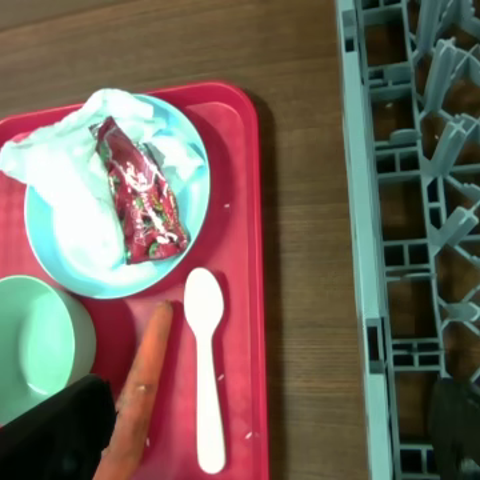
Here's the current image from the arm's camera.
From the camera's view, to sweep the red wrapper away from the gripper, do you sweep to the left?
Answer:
yes
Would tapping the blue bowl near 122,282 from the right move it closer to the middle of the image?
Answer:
no
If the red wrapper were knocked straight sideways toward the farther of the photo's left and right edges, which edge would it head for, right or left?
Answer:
right
